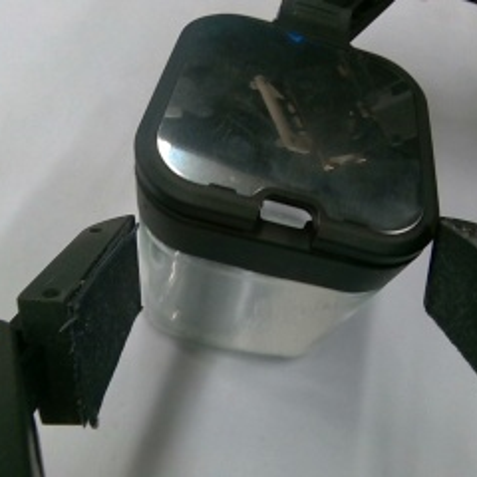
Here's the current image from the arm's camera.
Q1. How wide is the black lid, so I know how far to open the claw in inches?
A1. 3 in.

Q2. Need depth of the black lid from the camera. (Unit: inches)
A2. 4 in.

